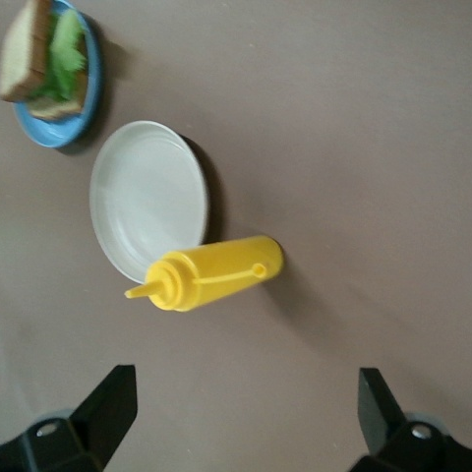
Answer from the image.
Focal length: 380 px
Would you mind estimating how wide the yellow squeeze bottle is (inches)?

1.7 in

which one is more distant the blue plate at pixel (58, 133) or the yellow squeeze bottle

the blue plate

